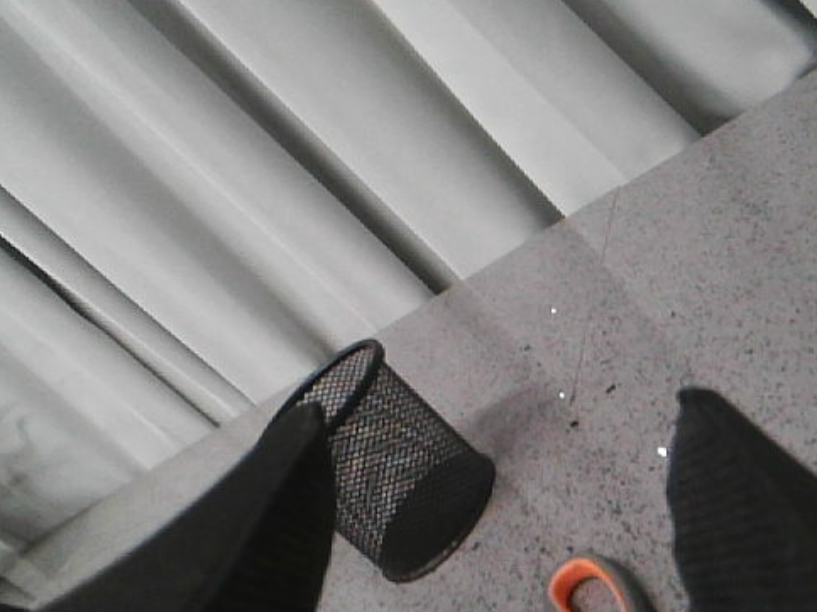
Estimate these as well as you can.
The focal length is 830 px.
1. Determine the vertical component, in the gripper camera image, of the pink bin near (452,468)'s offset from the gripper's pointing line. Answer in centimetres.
The camera can't see the pink bin from here.
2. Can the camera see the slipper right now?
No.
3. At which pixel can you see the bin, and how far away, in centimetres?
(400,486), 40.6cm
